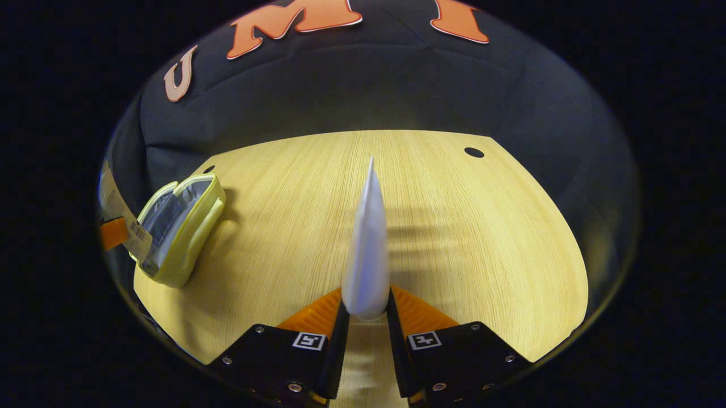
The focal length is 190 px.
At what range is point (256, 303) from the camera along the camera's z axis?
0.573 ft

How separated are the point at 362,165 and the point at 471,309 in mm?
336

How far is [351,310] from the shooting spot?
106 millimetres

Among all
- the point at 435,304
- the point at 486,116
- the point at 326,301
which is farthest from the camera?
the point at 486,116

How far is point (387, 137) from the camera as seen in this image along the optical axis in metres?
0.443

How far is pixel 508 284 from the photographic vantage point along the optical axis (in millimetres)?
166

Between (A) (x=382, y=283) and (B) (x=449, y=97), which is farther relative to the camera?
(B) (x=449, y=97)

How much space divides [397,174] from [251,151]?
47.7cm

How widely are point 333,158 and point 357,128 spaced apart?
6.98 inches

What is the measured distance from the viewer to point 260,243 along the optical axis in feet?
0.789

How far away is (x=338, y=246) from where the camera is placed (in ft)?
0.760

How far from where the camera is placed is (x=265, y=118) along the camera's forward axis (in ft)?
1.417

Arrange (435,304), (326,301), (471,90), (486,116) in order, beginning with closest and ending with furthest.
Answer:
1. (326,301)
2. (435,304)
3. (471,90)
4. (486,116)

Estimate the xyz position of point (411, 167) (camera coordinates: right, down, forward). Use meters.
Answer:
(0.095, -0.095, 0.343)

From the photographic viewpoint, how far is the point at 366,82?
359 mm

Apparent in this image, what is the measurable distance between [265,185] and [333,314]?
1.097 feet

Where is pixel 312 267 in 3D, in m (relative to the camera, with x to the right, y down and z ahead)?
(-0.065, 0.084, 0.212)

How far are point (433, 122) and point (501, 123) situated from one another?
0.259m

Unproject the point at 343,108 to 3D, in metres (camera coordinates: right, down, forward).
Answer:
(-0.056, -0.316, 0.426)

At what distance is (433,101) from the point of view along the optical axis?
0.392 meters

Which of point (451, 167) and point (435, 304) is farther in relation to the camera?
point (451, 167)

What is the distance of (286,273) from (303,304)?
0.052 metres

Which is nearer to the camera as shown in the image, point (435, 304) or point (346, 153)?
point (435, 304)
